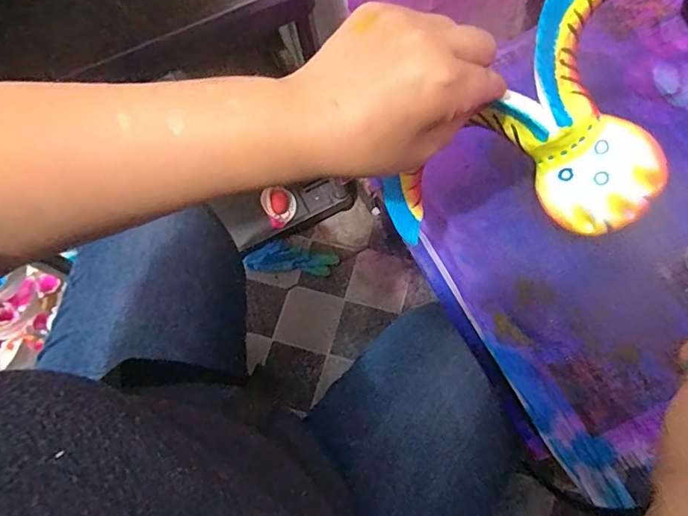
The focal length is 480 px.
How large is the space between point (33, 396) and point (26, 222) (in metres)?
0.079

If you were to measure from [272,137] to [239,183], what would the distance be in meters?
0.028

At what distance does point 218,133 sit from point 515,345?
0.275 metres

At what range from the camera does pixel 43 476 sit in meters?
0.193

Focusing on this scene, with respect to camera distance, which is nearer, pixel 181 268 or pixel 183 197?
pixel 183 197

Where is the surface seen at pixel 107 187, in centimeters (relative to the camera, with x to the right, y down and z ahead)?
(-10.7, -3.3, 23.1)

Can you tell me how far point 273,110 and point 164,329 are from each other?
320 mm

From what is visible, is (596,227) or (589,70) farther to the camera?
(589,70)

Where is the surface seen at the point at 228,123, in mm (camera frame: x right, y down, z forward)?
(-53, -63, 231)

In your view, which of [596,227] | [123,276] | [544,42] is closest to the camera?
[544,42]

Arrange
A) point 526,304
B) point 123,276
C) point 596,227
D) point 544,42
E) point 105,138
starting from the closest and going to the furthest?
point 105,138 < point 544,42 < point 596,227 < point 526,304 < point 123,276

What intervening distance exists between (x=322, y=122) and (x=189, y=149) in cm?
6.3

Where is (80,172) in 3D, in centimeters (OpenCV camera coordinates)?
(-11.7, -3.8, 22.7)

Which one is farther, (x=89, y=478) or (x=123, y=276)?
(x=123, y=276)

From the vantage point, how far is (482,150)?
426mm

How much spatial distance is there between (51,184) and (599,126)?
0.932 ft

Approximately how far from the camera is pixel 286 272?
3.098 ft

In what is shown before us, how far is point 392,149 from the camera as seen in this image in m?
0.231

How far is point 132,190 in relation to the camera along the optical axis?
0.234 m

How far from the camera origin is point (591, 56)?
43.7 centimetres

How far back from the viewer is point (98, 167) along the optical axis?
0.226 meters

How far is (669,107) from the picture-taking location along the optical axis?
41.7 centimetres

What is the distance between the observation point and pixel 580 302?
1.195 ft
